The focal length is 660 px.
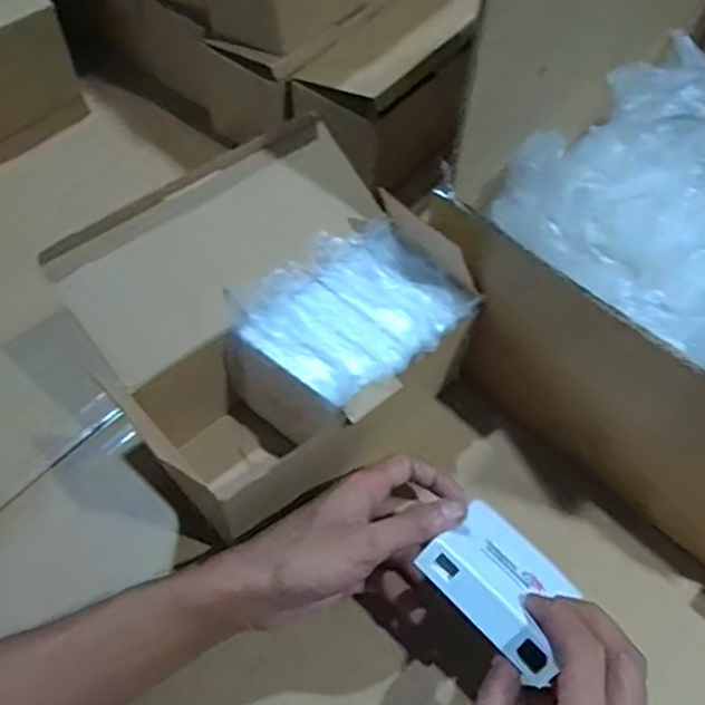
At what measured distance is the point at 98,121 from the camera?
633mm

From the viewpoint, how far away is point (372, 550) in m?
0.342

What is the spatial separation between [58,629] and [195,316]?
188 mm

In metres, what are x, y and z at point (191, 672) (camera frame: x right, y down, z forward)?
(-0.094, 0.186, 0.385)

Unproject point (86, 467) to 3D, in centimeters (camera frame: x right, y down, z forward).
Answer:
(-18.5, 8.0, 46.0)

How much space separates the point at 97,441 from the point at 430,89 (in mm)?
387

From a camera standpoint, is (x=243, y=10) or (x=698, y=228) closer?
(x=698, y=228)

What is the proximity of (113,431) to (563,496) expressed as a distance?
32.5 centimetres

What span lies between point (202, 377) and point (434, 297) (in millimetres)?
171

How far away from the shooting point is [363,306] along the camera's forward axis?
428mm

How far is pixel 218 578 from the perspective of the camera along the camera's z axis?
344mm

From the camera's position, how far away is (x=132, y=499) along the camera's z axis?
45.4cm

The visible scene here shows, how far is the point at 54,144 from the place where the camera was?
61.6 cm

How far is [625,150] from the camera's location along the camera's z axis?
48.4 centimetres

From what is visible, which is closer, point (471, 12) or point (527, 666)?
point (527, 666)

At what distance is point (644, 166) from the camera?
0.473 meters

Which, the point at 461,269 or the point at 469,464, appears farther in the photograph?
the point at 469,464

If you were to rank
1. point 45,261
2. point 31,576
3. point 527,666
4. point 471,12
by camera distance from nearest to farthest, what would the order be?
point 527,666
point 45,261
point 31,576
point 471,12

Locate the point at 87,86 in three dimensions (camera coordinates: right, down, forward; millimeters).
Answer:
(-262, -263, 653)

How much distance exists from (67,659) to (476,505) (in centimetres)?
24.2

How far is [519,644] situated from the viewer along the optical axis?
332mm

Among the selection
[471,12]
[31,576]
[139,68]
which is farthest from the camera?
[139,68]

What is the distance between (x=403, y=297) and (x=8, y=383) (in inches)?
12.19
